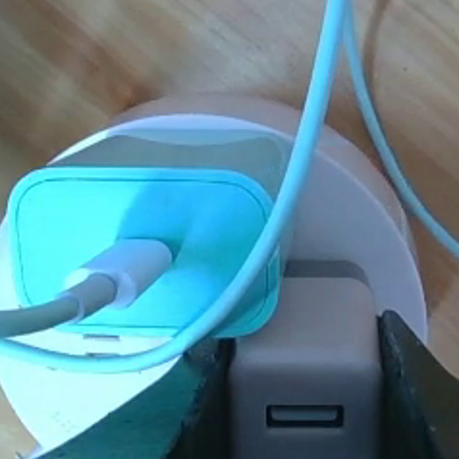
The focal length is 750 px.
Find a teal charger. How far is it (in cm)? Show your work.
Pixel: (184, 189)
Edge pixels: (12, 233), (259, 233)
Apparent size = 259 − 12 = 247 px
Real size ≈ 3.9 cm
Distance = focal length × real size / apparent size = 750 × 3.9 / 247 = 11.8 cm
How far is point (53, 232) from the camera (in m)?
0.12
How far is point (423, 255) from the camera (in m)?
0.20
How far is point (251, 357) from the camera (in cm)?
11.8
